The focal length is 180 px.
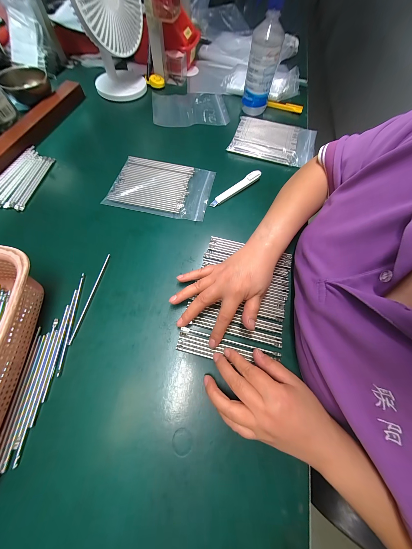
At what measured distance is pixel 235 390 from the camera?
0.672ft

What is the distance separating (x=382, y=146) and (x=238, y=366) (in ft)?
1.025

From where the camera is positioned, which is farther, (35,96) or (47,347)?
(35,96)

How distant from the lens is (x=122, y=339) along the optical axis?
0.855ft

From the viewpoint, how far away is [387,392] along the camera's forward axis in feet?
0.513

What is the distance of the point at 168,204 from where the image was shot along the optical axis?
36.5cm

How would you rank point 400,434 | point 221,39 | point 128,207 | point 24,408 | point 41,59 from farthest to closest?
point 221,39, point 41,59, point 128,207, point 24,408, point 400,434

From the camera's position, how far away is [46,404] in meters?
0.225

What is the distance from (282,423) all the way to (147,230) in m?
0.338

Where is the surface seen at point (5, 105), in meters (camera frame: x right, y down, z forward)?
(-0.446, -0.375, 0.407)

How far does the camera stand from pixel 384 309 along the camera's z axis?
0.533 ft

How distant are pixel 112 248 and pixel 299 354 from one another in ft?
1.091

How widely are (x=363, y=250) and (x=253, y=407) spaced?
211 millimetres

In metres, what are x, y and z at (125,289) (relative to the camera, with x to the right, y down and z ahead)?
(-0.127, 0.023, 0.290)

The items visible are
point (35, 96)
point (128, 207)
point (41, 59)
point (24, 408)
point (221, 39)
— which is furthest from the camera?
point (221, 39)

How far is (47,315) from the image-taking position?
26.5 centimetres

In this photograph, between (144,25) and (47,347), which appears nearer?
(47,347)

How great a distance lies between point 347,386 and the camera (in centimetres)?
18.2

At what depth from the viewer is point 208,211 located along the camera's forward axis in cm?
35.6

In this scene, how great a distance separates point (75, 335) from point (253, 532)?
1.002ft

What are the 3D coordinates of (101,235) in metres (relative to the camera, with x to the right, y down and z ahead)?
(-0.190, -0.071, 0.332)

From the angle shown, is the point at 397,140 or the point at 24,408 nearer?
the point at 397,140

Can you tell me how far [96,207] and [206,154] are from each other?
1.181 ft
